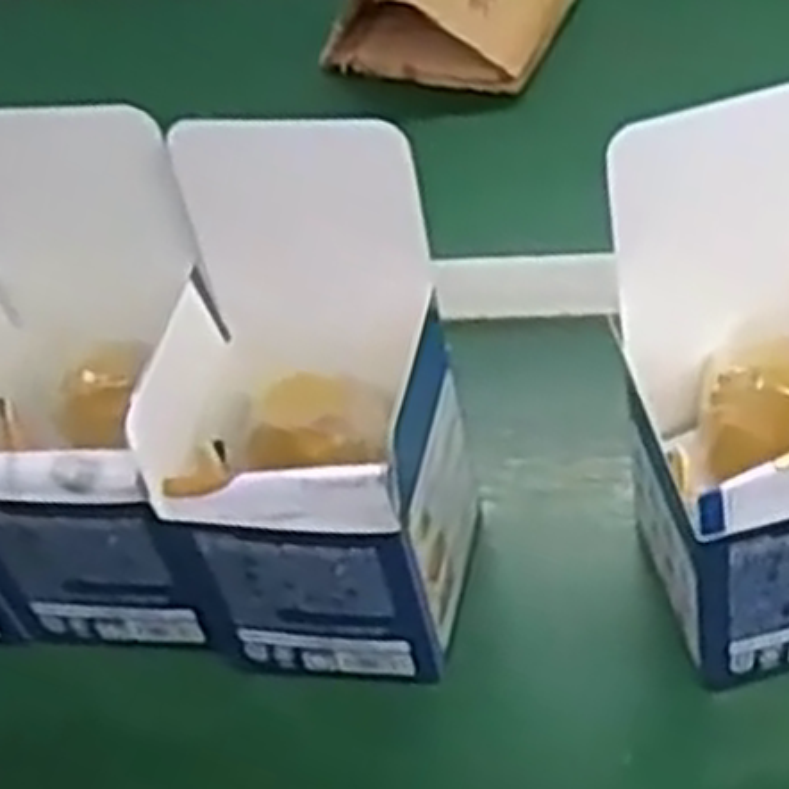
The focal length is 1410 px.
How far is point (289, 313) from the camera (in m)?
0.440
